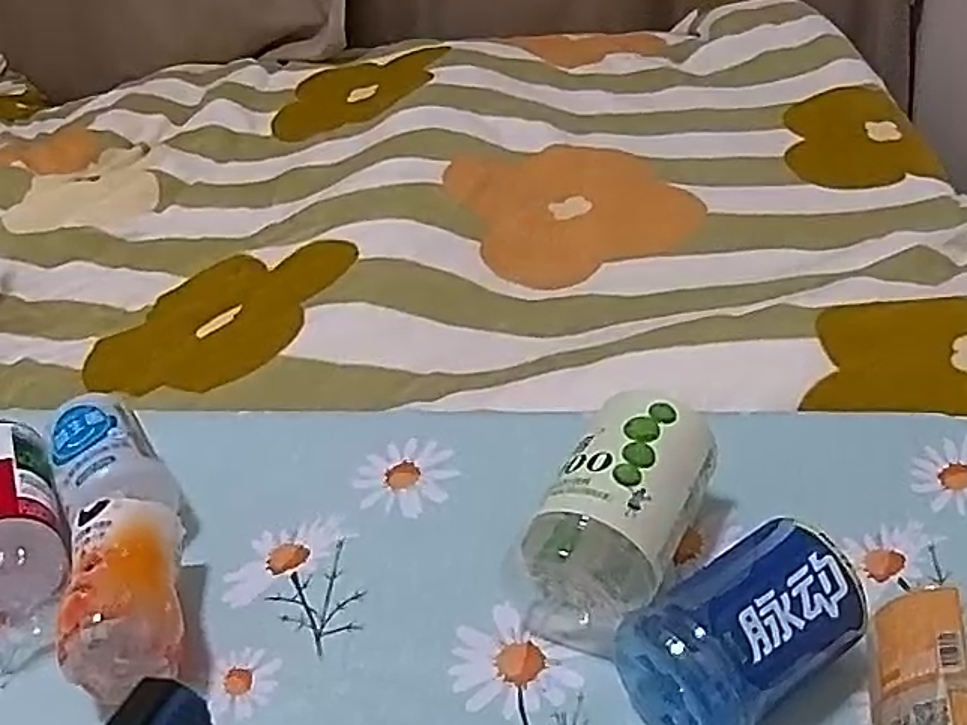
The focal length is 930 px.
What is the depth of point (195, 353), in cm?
85.6
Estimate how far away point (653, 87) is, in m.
1.268
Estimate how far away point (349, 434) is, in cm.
50.3
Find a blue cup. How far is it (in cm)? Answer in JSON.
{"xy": [718, 650], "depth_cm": 32.6}
